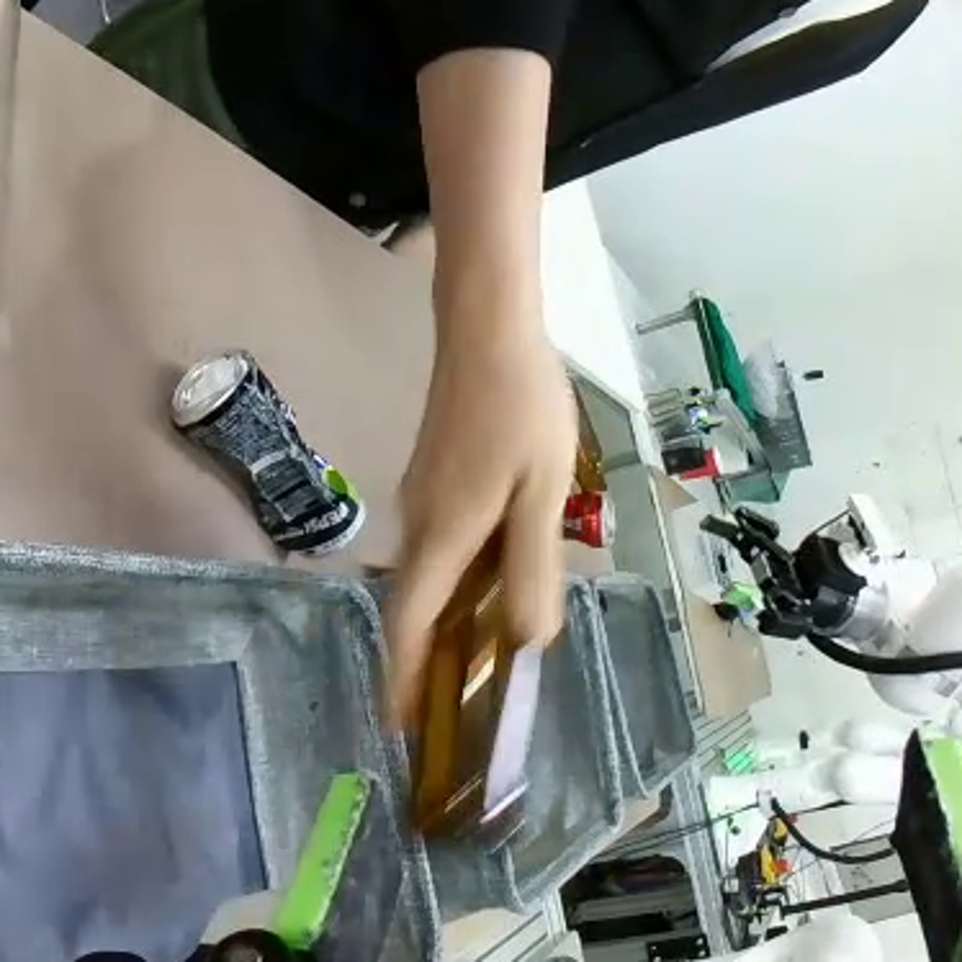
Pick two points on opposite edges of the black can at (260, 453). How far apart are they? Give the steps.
Real size ~ 13.8 cm
Opposite edges: (194, 367), (335, 551)
Size in the image = sqrt((335 - 194)**2 + (551 - 367)**2) = 232 px
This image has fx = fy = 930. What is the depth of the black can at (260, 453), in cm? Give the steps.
Depth = focal length * real size / size in the image = 930 * 13.8 / 232 = 55.3 cm
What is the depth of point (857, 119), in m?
2.56
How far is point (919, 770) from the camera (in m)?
0.14
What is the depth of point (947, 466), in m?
3.15
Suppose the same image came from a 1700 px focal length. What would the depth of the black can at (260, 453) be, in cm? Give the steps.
Depth = focal length * real size / size in the image = 1700 * 13.8 / 232 = 101.1 cm
